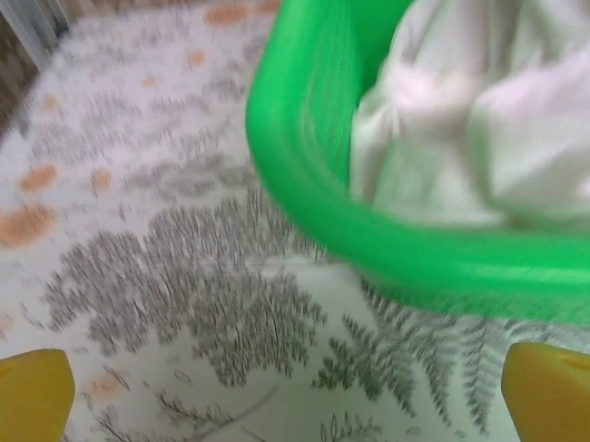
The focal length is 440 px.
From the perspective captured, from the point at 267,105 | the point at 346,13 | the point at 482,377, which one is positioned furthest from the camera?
the point at 346,13

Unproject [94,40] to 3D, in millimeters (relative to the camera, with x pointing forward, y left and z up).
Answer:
(373, 179, 161)

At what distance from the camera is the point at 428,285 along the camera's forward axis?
103mm

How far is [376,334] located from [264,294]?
0.054 meters

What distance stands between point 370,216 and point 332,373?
97 mm

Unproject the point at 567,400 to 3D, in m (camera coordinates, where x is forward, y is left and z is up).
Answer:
(0.077, -0.047, -0.031)

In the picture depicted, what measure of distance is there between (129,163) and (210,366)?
14.7cm

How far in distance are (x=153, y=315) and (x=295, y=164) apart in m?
0.125

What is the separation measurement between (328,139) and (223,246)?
85 mm

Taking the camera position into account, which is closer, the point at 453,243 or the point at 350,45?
the point at 453,243

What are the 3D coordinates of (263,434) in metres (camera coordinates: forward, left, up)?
(0.169, 0.012, -0.083)

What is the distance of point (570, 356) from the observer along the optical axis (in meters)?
0.085

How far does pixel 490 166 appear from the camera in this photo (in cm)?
13.5

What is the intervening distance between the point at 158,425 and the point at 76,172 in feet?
0.565

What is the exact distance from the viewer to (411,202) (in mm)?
162

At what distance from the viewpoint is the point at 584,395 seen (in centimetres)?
7.3

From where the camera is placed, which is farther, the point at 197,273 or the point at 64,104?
the point at 64,104

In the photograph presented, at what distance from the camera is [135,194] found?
0.832 ft

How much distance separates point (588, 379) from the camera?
2.97 inches

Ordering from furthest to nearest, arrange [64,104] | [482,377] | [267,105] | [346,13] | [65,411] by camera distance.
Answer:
1. [64,104]
2. [346,13]
3. [482,377]
4. [267,105]
5. [65,411]

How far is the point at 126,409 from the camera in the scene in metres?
0.180

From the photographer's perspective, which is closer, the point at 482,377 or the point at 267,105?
the point at 267,105

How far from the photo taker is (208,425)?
0.173 meters
